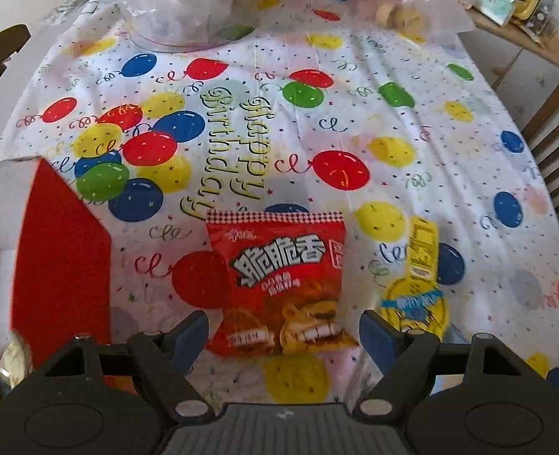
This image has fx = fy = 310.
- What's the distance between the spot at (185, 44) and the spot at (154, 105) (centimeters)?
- 10.3 cm
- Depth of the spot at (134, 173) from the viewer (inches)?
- 10.0 in
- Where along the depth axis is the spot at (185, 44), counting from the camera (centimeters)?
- 32.5 cm
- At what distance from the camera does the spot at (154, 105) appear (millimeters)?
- 291 mm
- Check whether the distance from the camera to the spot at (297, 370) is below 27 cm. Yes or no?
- Yes
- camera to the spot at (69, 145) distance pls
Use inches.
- 10.4 in
